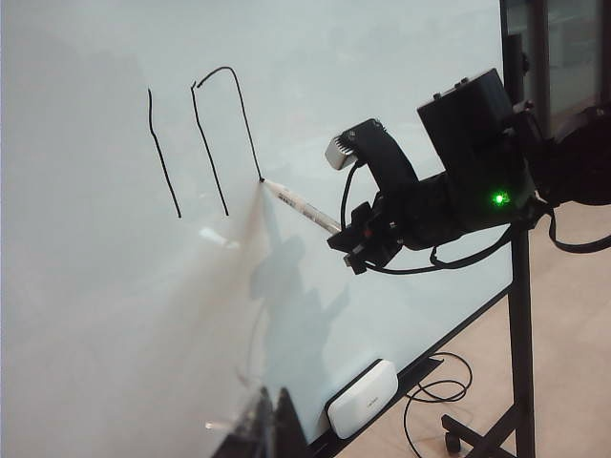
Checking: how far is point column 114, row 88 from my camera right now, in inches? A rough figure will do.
15in
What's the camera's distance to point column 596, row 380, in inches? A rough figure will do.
57in
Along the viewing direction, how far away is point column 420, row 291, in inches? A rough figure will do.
28in
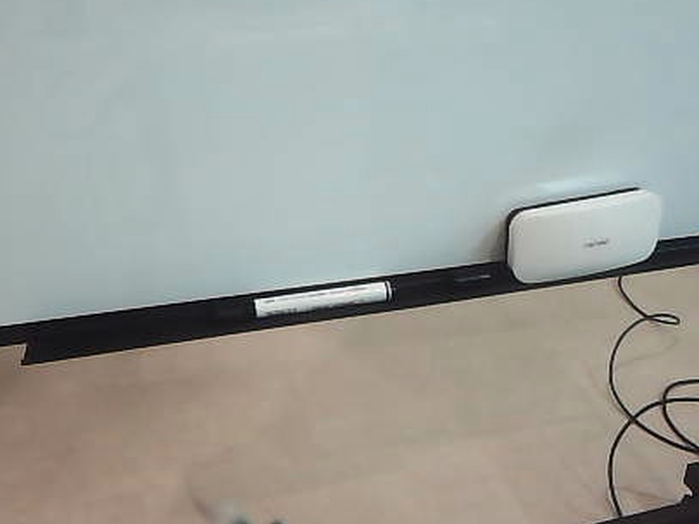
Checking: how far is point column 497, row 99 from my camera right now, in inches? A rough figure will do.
23in
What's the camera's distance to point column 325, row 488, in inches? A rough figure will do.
54in
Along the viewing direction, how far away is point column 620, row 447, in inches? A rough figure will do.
58in
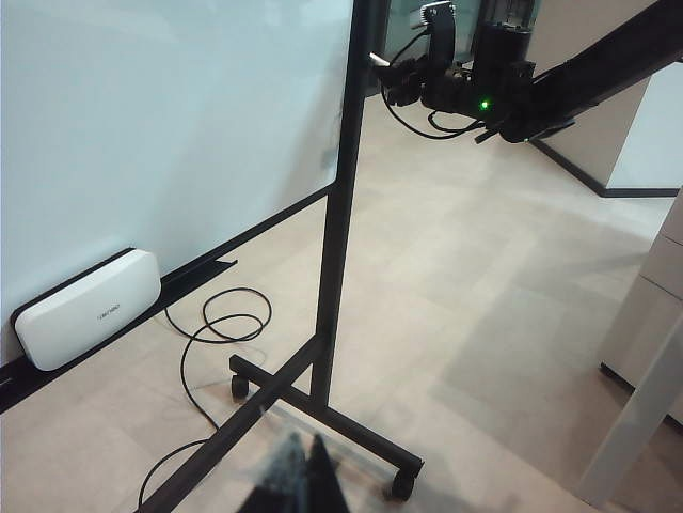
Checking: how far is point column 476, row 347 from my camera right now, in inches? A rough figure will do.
58in
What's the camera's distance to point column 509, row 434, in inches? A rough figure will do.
48in
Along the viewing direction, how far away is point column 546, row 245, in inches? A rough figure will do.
80in
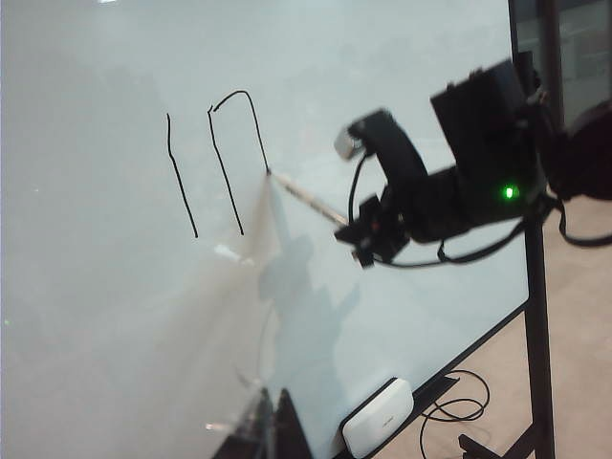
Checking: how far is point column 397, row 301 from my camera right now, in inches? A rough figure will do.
26in
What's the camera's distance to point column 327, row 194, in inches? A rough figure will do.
22in
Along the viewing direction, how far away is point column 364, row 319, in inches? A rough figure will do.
25in
